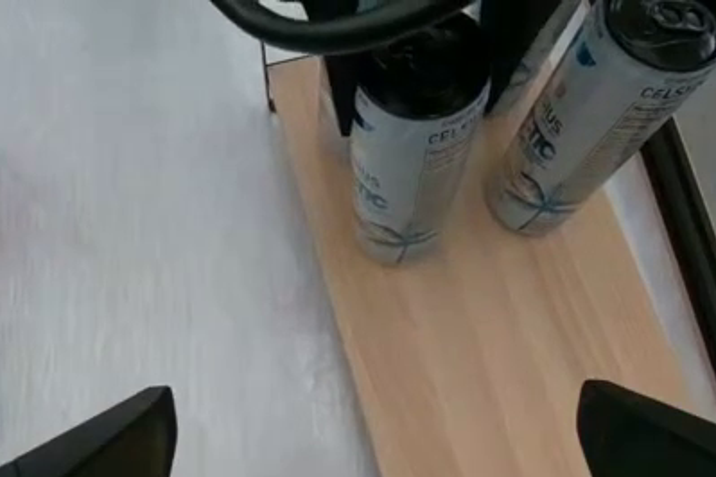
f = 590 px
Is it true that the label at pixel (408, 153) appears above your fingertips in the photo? yes
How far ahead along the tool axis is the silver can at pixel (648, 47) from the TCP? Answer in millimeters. about 161 millimeters
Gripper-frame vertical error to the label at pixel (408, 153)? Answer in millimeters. up 36 millimeters
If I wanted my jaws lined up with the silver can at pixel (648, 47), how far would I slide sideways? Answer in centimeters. right 11.9 centimeters
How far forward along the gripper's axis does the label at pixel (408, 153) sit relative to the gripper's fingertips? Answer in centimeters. about 16.2 centimeters
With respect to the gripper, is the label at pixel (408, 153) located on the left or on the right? right
